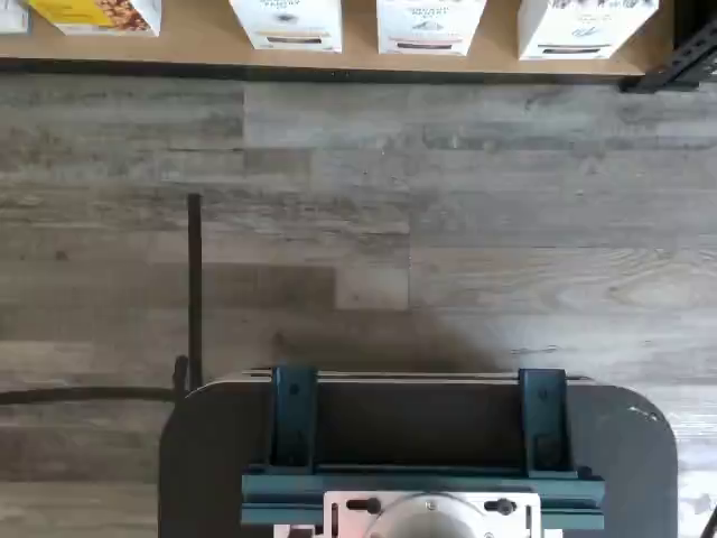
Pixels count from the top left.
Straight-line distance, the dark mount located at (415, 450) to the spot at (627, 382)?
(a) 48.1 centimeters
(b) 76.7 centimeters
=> a
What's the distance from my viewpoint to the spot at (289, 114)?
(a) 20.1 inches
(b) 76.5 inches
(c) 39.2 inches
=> c
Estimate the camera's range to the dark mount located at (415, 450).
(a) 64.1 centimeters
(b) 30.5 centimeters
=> a
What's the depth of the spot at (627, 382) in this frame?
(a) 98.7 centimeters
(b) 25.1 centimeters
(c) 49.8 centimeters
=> a
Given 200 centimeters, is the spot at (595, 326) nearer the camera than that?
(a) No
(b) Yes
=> b
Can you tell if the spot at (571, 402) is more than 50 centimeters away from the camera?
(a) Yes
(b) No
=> a
